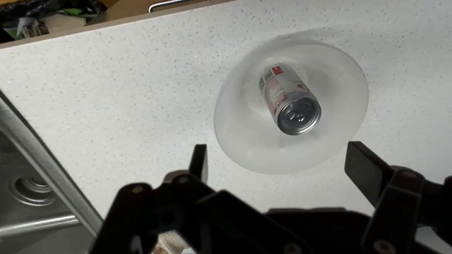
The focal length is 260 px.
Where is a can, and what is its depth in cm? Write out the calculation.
Position in the image: (292, 102)
Edges: (268, 108), (308, 88)
Apparent span = sqrt((308 - 268)^2 + (108 - 88)^2) = 45 px
Physical span ≈ 5.3 cm
Depth = focal length * physical span / apparent span = 260 * 5.3 / 45 = 30.6 cm
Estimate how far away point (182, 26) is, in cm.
33.7
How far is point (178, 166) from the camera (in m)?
0.477
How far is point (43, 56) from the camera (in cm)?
34.3
